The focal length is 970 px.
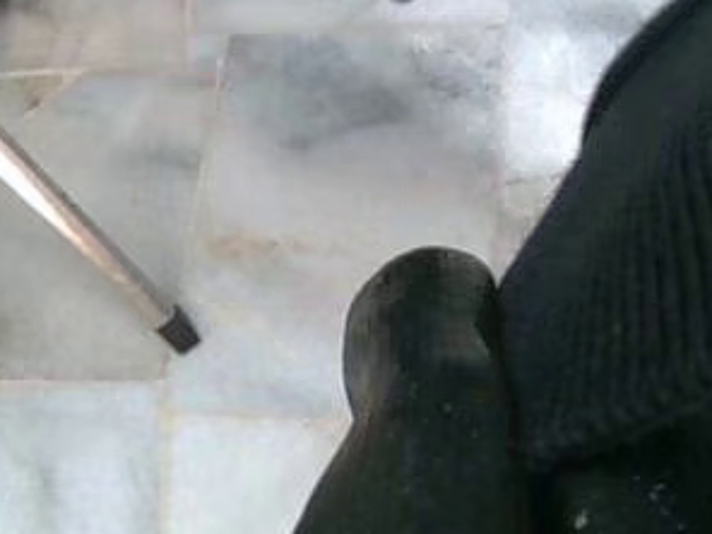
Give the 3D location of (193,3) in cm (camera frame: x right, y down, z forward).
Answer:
(-15.2, -24.6, 91.8)

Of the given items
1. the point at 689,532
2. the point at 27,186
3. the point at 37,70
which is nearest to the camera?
the point at 689,532

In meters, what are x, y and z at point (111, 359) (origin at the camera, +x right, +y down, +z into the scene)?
(-0.205, 0.079, 0.826)

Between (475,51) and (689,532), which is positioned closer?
(689,532)

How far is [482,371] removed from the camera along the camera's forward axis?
69 millimetres

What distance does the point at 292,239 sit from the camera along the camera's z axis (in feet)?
2.691

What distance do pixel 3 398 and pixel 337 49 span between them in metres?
0.417

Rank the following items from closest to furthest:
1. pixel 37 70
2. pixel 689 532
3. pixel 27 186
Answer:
1. pixel 689 532
2. pixel 27 186
3. pixel 37 70

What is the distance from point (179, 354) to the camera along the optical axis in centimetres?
81.2

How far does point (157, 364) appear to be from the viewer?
0.814m

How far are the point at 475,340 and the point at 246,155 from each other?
0.796 metres

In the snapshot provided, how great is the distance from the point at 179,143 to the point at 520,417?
835mm

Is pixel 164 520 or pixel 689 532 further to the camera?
pixel 164 520

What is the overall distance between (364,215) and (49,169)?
0.995 ft

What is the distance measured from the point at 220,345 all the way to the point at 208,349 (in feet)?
0.035

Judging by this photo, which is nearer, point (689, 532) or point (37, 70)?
point (689, 532)

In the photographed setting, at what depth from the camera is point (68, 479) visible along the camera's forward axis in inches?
31.66

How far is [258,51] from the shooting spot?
88.5 centimetres

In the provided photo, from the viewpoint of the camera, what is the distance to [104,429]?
809 millimetres

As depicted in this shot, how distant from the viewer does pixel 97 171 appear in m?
0.888

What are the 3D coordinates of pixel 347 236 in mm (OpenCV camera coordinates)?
(-7, -24, 809)

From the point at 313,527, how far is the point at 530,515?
0.014 metres

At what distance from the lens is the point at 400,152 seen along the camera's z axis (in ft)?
2.691
